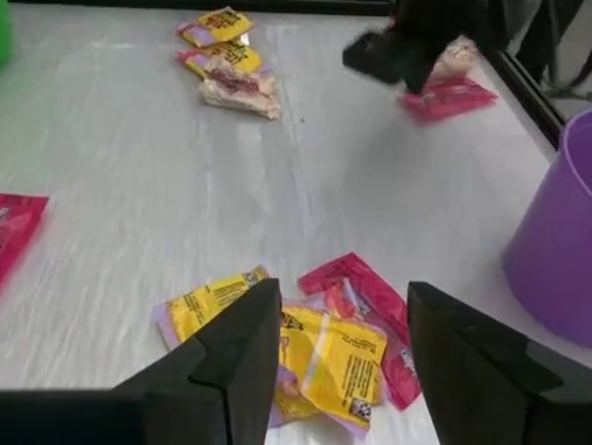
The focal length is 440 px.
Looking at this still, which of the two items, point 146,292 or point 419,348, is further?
point 146,292

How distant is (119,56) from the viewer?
0.48 m

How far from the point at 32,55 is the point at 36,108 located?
0.10m

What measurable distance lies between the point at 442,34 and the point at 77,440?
39.9 cm

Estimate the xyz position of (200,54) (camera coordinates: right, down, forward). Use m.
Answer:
(-0.104, -0.183, 0.484)

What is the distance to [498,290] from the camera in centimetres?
33.5

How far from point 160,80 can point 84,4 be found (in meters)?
0.19

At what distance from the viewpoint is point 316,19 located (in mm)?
590

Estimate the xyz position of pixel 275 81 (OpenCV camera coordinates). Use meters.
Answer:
(-0.021, -0.148, 0.469)

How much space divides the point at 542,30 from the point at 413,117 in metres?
1.66

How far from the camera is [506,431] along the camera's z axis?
64 mm

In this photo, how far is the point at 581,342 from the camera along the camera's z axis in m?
0.31

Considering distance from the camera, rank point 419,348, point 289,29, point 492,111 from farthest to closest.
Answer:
1. point 289,29
2. point 492,111
3. point 419,348

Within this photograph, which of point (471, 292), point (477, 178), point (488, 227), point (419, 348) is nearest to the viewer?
point (419, 348)

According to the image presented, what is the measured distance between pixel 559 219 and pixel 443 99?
10.10 inches

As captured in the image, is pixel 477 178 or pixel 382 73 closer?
pixel 382 73

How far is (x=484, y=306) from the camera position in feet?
1.06

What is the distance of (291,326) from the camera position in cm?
26.6

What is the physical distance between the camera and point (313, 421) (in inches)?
10.25

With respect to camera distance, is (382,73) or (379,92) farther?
(379,92)

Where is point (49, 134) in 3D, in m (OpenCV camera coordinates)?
(-0.217, -0.077, 0.394)

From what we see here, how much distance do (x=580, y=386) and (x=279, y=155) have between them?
36.2 cm

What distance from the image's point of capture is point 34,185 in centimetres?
35.4
